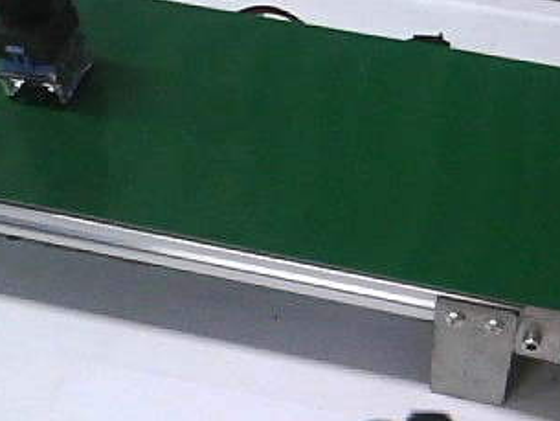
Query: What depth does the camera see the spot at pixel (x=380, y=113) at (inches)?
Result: 16.4 inches or so.
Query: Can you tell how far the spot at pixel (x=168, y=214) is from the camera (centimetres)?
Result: It's about 38.6 centimetres away.
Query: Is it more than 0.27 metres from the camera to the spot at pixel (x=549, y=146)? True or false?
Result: true
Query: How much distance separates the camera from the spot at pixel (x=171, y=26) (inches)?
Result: Somewhere near 18.6 inches.
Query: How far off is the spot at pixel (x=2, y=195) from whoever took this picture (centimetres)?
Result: Estimated at 40.1 centimetres.
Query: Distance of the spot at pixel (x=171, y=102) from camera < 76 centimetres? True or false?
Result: true
